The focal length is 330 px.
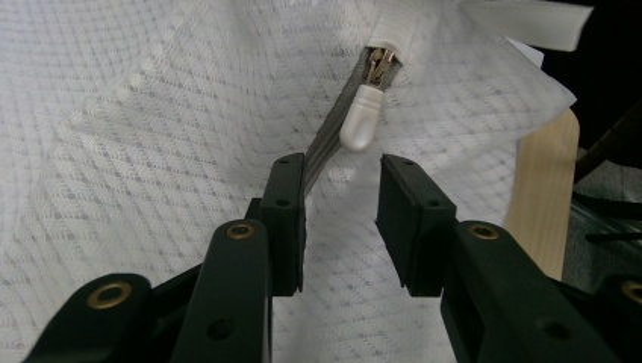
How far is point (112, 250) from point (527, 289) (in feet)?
0.473

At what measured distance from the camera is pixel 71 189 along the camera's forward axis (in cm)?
13.5

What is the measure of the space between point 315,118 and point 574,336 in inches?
4.88

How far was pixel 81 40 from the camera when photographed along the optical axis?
0.573ft

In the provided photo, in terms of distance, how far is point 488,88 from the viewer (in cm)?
15.2

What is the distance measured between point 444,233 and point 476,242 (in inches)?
0.46

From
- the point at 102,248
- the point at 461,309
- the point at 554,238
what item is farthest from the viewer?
the point at 554,238

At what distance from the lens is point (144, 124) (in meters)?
0.149

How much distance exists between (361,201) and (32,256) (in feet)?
0.445

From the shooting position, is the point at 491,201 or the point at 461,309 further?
the point at 491,201

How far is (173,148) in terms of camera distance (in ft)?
0.495

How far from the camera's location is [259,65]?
0.507 ft

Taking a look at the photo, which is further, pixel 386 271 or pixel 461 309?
pixel 386 271

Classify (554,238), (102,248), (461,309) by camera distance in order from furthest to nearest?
1. (554,238)
2. (102,248)
3. (461,309)

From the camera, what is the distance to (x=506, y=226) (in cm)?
18.5

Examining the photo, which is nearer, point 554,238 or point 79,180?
point 79,180

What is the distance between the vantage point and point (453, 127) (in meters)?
0.155

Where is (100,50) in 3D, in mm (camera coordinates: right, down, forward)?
(-117, -70, 174)

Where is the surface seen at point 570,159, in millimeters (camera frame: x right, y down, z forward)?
(174, -15, 226)

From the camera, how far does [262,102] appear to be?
15.7 centimetres

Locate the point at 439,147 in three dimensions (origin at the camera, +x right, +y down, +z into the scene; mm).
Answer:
(57, -16, 156)

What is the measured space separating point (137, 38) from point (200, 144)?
76 mm

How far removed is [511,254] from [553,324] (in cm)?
1.6
